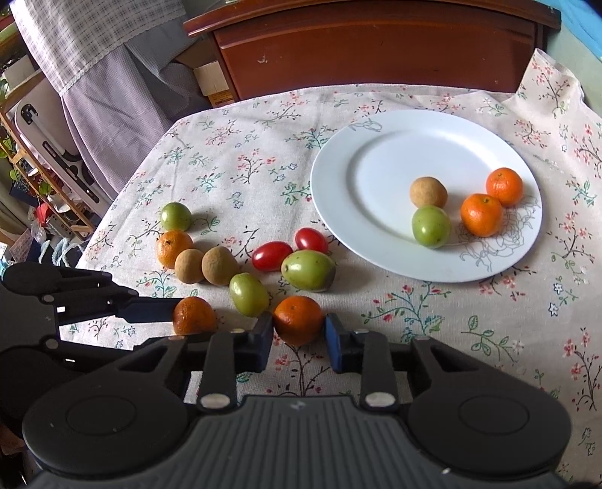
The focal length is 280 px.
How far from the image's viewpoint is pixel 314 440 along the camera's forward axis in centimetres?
4.5

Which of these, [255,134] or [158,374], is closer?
[158,374]

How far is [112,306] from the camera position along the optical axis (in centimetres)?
15.2

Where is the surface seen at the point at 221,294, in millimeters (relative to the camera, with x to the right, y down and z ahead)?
(-57, 31, 205)

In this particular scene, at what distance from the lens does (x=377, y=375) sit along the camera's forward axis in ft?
0.223

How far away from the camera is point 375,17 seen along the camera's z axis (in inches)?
9.11

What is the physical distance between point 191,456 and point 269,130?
0.336 meters

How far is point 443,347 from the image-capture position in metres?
0.079

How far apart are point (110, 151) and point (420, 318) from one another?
2.298ft

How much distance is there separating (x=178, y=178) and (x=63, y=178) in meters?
0.621

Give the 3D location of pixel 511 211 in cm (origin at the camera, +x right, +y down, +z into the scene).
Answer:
(16.8, -3.2, 17.1)

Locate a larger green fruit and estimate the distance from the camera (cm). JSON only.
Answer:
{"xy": [309, 270], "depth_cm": 17.3}

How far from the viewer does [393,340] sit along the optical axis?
0.514 ft

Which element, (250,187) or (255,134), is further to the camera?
(255,134)

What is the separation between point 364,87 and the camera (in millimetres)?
319

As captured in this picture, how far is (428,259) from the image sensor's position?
0.555 ft

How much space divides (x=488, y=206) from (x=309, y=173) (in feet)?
0.539

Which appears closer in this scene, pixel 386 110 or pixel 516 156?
pixel 516 156
